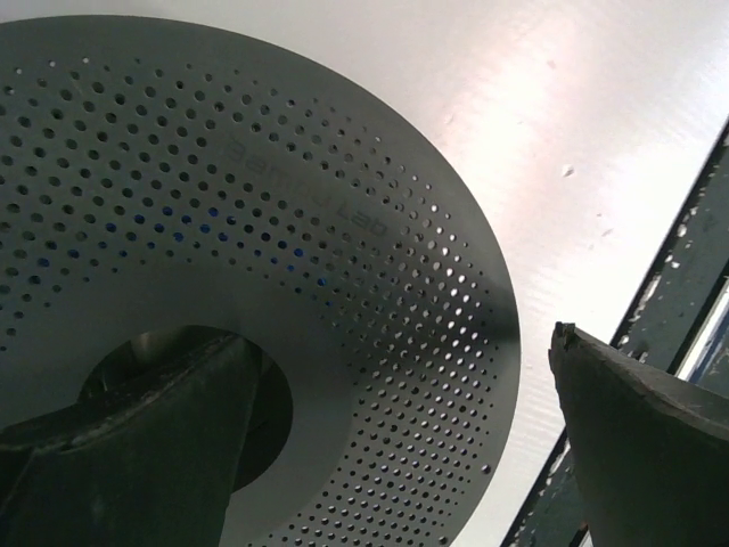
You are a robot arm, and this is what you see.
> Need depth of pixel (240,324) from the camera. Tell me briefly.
About 13.1 cm from the camera.
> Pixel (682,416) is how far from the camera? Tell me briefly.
Its depth is about 7.4 cm.
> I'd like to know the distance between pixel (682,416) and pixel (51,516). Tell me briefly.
Best guess: 9.2 cm.
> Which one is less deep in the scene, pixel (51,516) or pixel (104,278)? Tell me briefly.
Pixel (51,516) is nearer.
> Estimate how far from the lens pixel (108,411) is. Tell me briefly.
It's roughly 8.6 cm from the lens.
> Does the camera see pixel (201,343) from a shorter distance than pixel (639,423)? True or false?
false
